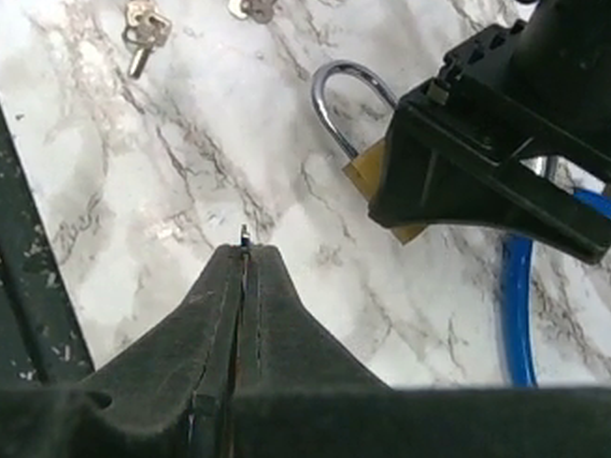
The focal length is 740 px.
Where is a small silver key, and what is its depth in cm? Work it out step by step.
Location: (148, 30)
Opposite edges: (126, 20), (171, 24)
Span in the image = √((171 − 126)² + (24 − 20)²) = 45 px
Physical span ≈ 2.6 cm
Distance = focal length × physical span ÷ span in the image = 740 × 2.6 ÷ 45 = 42.8 cm
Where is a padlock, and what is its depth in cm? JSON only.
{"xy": [363, 167], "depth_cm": 37.2}
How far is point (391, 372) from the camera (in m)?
0.415
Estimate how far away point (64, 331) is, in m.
0.377
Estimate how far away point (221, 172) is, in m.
0.418
